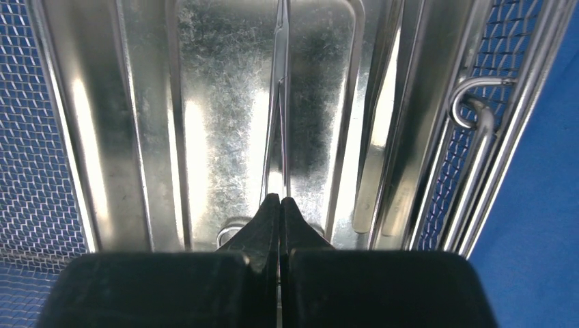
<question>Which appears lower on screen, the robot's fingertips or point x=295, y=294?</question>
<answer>Point x=295, y=294.</answer>
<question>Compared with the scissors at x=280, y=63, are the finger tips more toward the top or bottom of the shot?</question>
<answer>Bottom.</answer>
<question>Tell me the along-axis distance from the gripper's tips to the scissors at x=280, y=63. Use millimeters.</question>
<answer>Approximately 50 mm.</answer>
